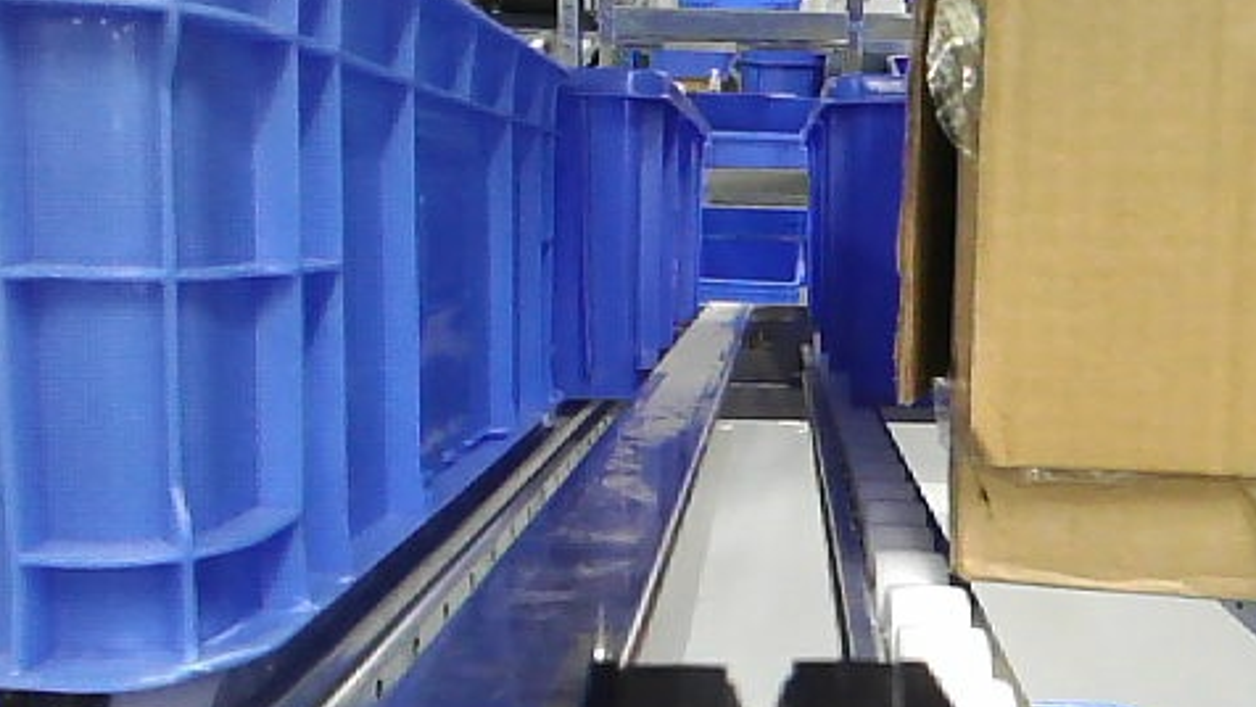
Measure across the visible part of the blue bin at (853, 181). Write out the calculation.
Real span ≈ 15.6 cm
Edge pixels: (845, 377), (858, 76)
Span in pixels = √((858 - 845)² + (377 - 76)²) = 301 px
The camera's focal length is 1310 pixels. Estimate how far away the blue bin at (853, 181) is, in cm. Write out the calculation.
Depth = focal length · real span / span in pixels = 1310 · 15.6 / 301 = 67.9 cm
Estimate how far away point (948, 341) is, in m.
0.393
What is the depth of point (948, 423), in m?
0.361
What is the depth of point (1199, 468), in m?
0.339
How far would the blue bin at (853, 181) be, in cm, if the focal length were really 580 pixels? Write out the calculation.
Depth = focal length · real span / span in pixels = 580 · 15.6 / 301 = 30.1 cm
